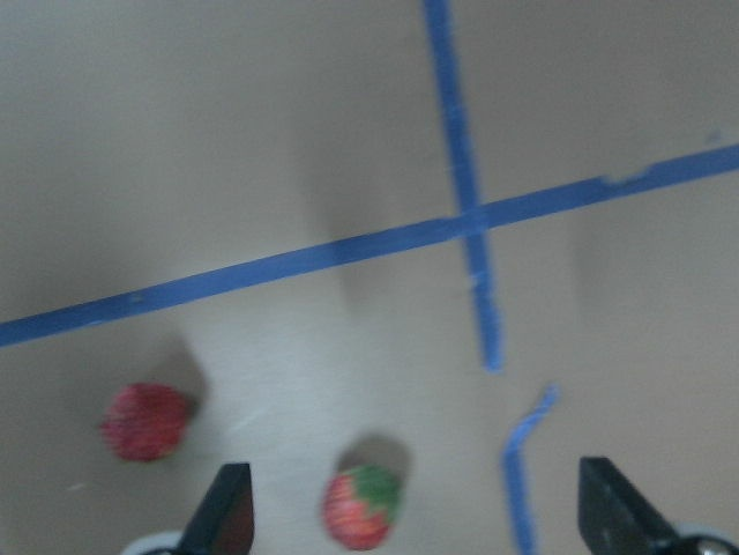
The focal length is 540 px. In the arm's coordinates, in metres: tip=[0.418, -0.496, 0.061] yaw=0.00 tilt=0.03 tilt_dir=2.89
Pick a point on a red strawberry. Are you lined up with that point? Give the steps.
Red strawberry: at (363, 496)
Where the gripper would land: (405, 402)
Gap right in the picture ~ -0.017 m
Gap up in the picture ~ -0.029 m
Picture right, in the arm's axes = (cos(yaw), sin(yaw)) = (cos(0.00), sin(0.00)) = (1.000, 0.000)
Picture up, in the arm's axes = (-sin(yaw), cos(yaw)) = (0.000, 1.000)
Move = gap right * picture right + gap up * picture up = -0.017 * (1.000, 0.000) + (-0.029) * (0.000, 1.000) = (-0.017, -0.029) m
Goal = tip + move = (0.418, -0.496) + (-0.017, -0.029) = (0.401, -0.525) m
Distance to move = sqrt((-0.017)**2 + (-0.029)**2) = 0.034 m
Lined up (within 0.02 m)? 0.034 >= 0.02, so no
